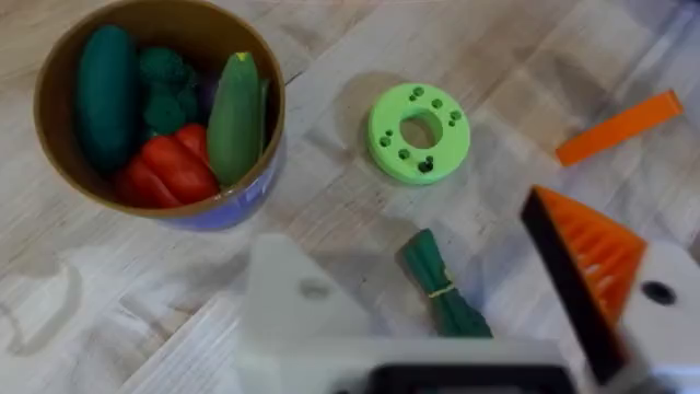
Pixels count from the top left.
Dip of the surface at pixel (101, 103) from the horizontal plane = 29°
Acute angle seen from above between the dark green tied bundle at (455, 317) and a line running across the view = 60°
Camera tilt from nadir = 22°
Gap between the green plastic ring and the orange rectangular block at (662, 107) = 10 centimetres
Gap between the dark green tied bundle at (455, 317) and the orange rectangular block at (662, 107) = 16 centimetres
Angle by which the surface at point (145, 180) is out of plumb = 62°
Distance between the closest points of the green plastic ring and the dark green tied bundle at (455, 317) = 4 centimetres
